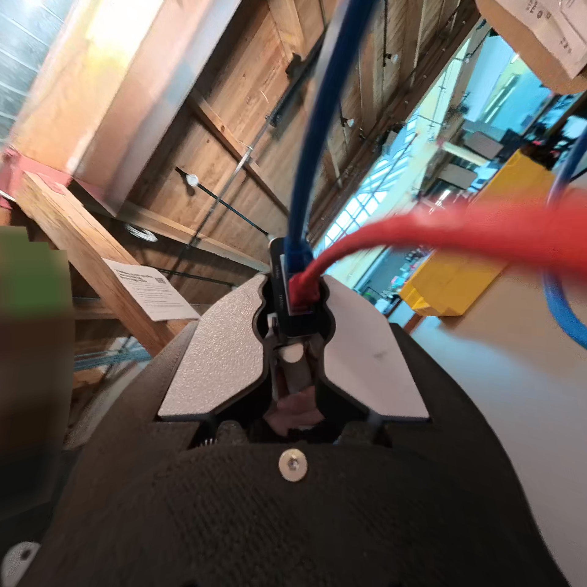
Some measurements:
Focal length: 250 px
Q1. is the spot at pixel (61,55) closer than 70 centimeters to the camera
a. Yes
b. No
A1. b

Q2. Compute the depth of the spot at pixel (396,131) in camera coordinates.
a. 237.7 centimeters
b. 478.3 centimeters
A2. b

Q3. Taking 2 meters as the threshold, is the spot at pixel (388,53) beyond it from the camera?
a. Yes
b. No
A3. a

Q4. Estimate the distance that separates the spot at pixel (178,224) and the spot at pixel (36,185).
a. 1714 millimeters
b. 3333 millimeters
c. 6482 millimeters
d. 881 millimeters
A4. a

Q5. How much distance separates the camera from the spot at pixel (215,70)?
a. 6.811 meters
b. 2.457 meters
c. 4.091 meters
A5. b

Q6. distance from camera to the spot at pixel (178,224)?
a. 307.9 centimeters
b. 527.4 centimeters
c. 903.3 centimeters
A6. a

